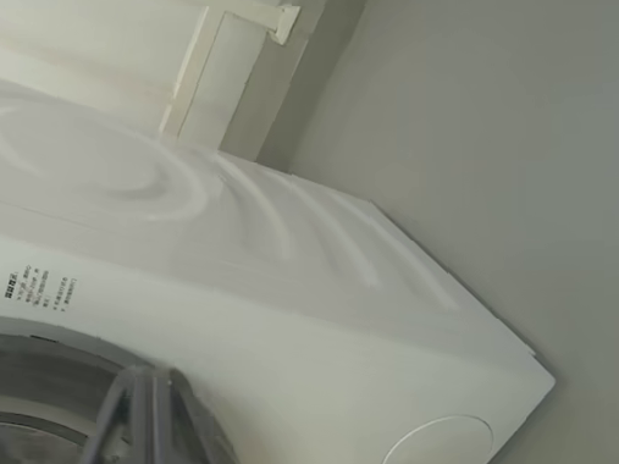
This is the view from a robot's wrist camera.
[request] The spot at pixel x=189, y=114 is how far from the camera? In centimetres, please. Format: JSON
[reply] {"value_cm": 139.5}
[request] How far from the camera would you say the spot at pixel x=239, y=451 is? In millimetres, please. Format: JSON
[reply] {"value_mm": 513}
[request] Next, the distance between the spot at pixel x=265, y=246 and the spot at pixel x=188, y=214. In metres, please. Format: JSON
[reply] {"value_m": 0.082}
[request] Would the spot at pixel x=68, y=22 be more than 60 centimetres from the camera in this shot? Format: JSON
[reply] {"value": true}
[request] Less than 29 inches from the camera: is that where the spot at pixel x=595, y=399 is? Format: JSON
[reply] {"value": true}
